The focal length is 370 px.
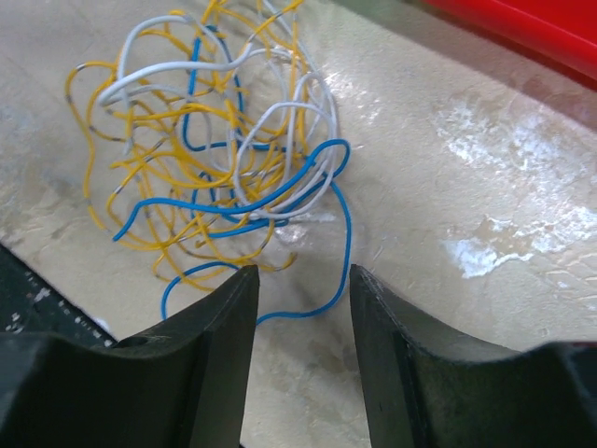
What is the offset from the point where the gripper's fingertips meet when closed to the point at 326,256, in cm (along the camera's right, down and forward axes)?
(1.1, -0.6, 1.7)

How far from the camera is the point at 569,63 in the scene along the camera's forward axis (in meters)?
0.114

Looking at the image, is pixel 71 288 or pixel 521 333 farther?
pixel 71 288

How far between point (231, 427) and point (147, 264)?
4.75 inches

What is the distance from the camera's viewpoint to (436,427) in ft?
0.193

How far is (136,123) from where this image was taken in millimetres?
188

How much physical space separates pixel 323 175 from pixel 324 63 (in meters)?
0.050

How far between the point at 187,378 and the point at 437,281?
0.119 metres

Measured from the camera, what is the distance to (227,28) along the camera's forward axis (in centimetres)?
17.3

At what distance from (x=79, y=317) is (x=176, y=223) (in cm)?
8.5

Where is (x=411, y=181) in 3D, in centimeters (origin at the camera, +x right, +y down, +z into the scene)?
(4.4, -2.0, 15.4)

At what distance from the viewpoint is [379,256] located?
15.9cm

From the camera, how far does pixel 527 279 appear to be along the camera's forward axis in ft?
0.471

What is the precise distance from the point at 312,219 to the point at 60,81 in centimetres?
16.5

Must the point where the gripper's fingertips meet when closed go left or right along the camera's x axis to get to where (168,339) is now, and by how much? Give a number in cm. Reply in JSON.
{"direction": "left", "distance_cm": 2.7}

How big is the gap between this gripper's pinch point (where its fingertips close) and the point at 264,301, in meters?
0.037

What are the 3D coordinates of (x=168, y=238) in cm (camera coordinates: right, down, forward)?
(-7.1, 0.5, 18.9)

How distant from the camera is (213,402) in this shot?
7.8 cm

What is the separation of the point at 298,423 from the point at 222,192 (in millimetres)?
117

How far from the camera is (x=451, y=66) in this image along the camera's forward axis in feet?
0.481

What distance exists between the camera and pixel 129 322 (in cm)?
20.0

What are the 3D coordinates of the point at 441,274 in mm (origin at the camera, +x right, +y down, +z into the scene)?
(57, 19, 153)

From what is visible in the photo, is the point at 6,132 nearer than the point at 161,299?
No

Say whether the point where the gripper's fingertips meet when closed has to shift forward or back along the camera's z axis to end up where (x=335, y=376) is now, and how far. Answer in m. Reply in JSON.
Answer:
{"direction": "forward", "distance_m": 0.019}

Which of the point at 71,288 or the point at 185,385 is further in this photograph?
the point at 71,288

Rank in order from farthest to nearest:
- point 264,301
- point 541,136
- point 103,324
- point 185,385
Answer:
point 103,324
point 264,301
point 541,136
point 185,385

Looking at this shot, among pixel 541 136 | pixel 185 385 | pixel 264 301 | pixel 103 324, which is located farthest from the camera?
pixel 103 324
